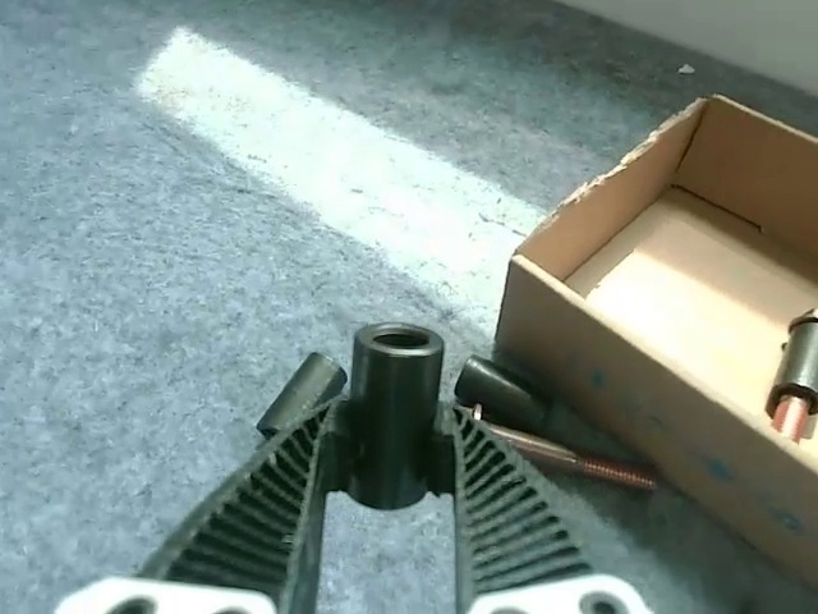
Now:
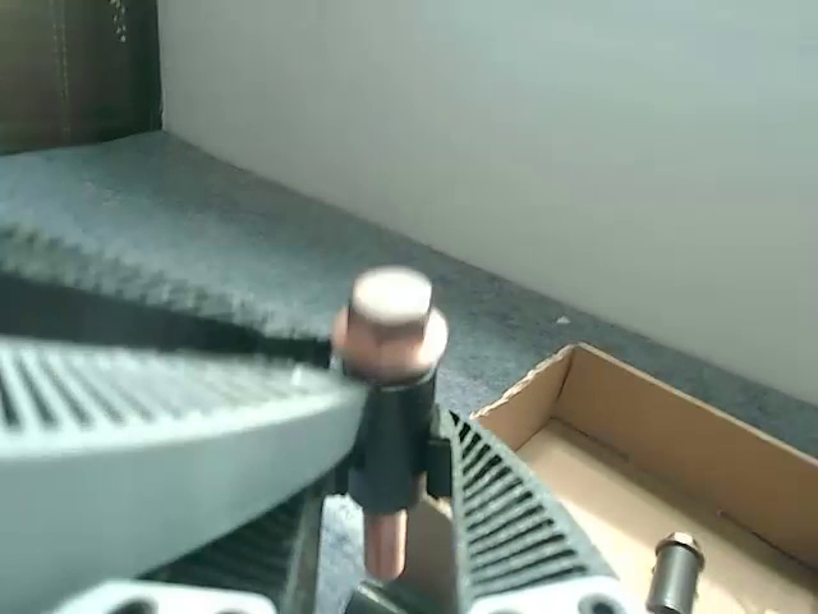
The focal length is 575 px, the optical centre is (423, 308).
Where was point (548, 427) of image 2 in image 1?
[667, 196]
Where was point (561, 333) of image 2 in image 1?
[685, 85]
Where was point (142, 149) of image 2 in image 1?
out of view
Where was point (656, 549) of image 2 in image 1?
[789, 327]
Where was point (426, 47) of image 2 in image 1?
out of view
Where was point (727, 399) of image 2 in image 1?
out of view
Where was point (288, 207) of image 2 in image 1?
out of view
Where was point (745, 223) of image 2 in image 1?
out of view
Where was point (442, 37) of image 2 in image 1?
out of view
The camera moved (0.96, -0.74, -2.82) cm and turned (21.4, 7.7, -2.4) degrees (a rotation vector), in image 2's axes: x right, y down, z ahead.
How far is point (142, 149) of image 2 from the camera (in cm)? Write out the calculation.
Same point in image 1: out of view, so can't triangulate
Depth by eye ≈ 66.7 cm
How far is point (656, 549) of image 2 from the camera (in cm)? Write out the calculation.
Same point in image 1: (789, 327)
Lens distortion: small
With the camera's turn undone = (789, 327) rotated by (-21.4, -7.7, 2.4) degrees = (709, 560)
Disparity in x = 709 - 656 = 53 px
Pixels from centre = 709 - 423 = 286 px
Depth = (focal length · move right - pixels from centre · move ahead) / disparity = (575 · 0.96 - 286 · (-2.82)) / 53 = (552 - (-806.52)) / 53 = 1358.52 / 53 = 25.6 cm
